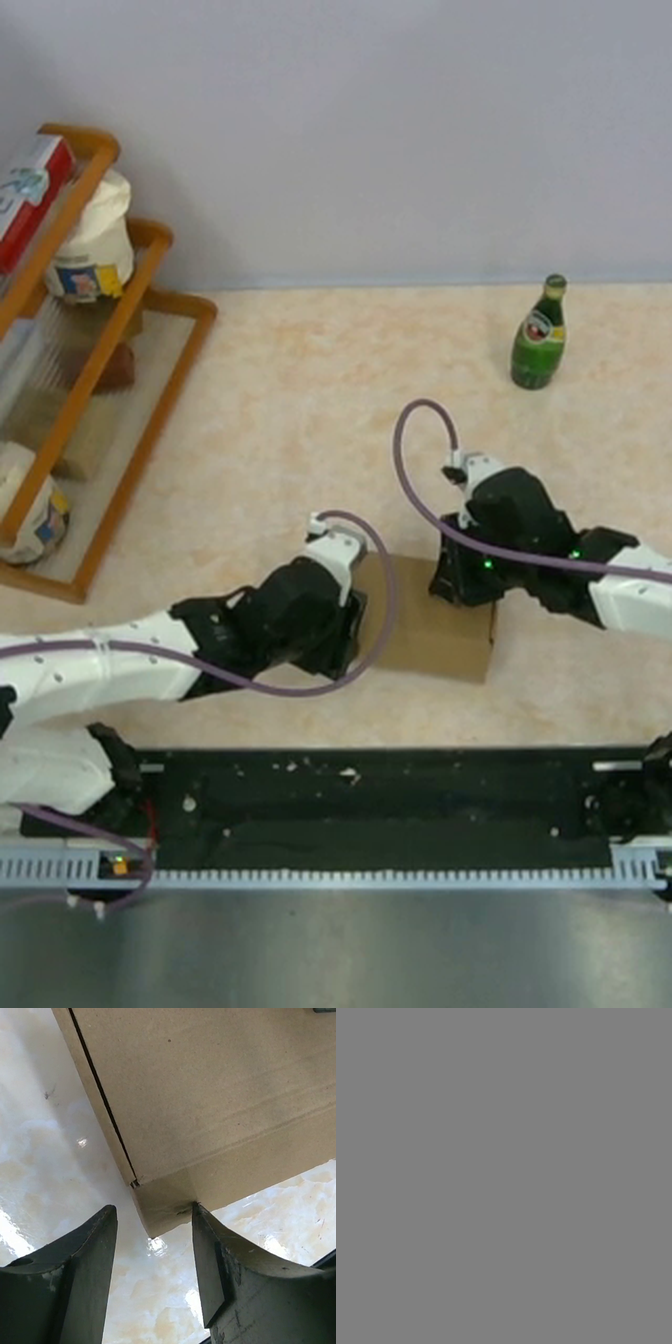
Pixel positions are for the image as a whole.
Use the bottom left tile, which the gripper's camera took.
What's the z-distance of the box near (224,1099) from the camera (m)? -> 0.122 m.
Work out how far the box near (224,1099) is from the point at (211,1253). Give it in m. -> 0.067 m.
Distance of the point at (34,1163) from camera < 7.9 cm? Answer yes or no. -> No.
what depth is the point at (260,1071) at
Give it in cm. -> 12.4 cm.
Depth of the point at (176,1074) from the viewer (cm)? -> 11.5 cm.
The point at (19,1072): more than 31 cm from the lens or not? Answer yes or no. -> No.
